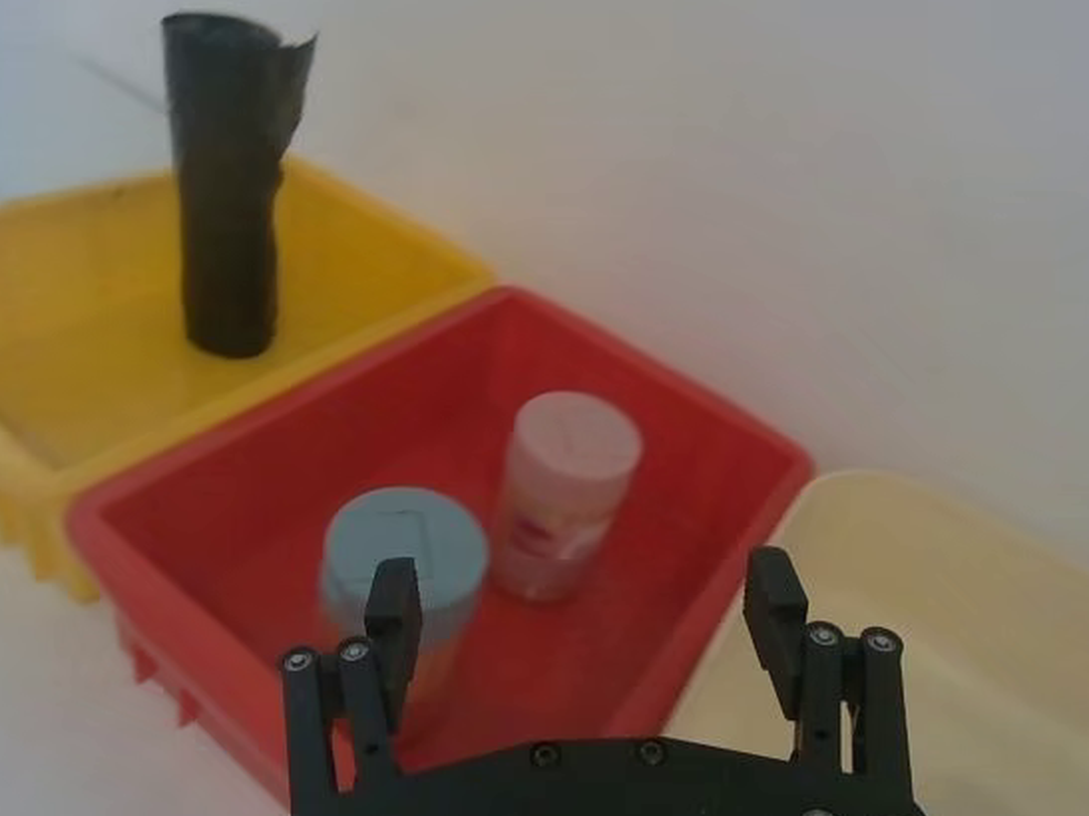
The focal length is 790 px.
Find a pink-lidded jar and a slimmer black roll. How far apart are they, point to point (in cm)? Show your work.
Pink-lidded jar: at (574, 454), depth ≈ 32.2 cm
Slimmer black roll: at (223, 130), depth ≈ 34.5 cm
Gap in the image plane ≈ 21.0 cm
Depth gap = 34.5 - 32.2 = 2.3 cm
Straight-line distance = √(gap in the image plane² + depth gap²) = √(21.0² + 2.3²) = 21.1 cm
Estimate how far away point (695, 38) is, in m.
0.380
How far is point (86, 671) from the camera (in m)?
0.286
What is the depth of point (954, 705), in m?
0.368
